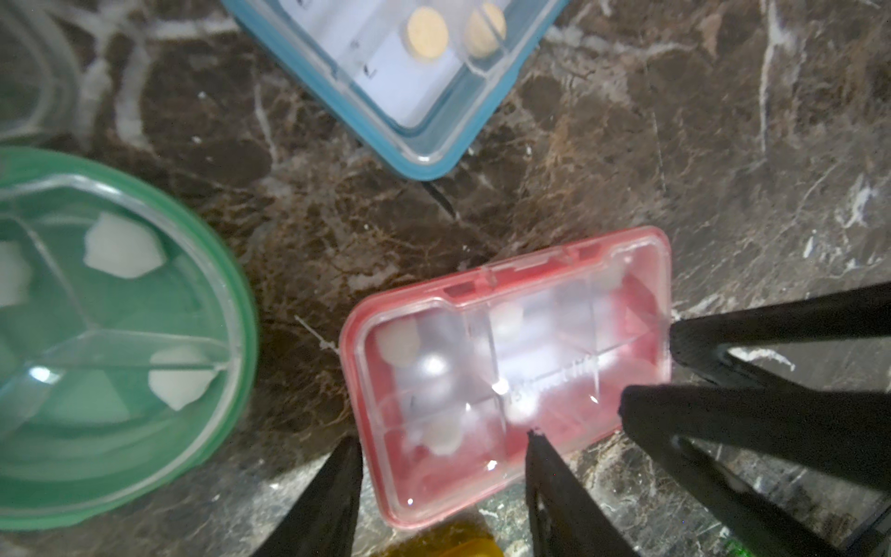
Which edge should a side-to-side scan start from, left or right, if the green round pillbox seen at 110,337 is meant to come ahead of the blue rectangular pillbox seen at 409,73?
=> left
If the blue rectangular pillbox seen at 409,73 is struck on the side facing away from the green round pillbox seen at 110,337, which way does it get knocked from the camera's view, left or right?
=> left
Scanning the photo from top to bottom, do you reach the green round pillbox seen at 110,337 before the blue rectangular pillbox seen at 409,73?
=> no
